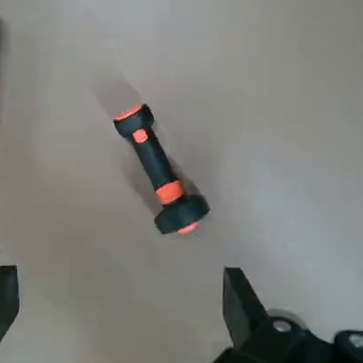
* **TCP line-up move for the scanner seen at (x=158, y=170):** 2.4 cm to the right, then 0.1 cm up
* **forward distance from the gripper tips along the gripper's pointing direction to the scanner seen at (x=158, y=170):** 27.8 cm
